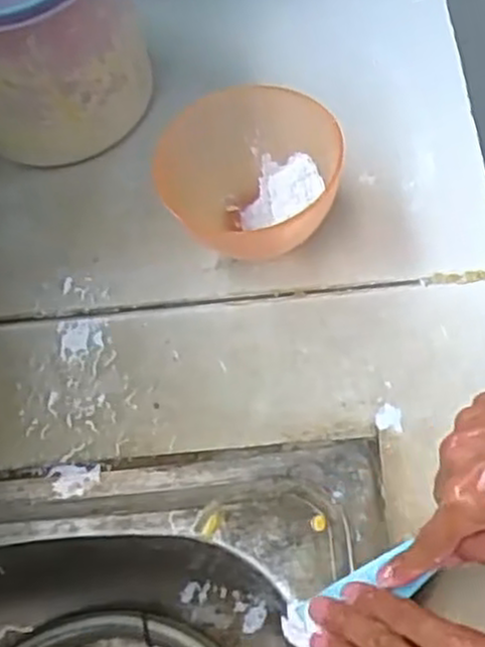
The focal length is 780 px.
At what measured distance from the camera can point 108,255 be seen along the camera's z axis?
58.1 cm

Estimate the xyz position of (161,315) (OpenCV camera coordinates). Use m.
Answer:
(-0.055, -0.006, 0.549)

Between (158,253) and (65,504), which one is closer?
(65,504)

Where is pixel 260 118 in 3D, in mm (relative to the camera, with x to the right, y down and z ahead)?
(13, -143, 537)

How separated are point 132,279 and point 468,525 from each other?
298mm

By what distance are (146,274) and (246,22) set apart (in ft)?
0.87

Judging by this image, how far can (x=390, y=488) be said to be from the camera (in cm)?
47.1

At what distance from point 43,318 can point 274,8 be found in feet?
1.15

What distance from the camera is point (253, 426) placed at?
50.1cm

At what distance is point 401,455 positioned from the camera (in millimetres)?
478

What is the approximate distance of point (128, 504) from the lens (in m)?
0.50

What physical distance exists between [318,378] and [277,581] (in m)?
0.13

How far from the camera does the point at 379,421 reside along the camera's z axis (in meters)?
0.49

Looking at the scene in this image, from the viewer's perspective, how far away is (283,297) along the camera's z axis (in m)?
0.54

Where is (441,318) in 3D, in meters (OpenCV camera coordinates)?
(0.135, -0.003, 0.514)

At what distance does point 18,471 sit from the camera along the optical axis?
51.3 cm

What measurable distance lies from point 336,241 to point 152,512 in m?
0.22

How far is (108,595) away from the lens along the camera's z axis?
0.57m

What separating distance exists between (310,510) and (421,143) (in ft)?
0.95
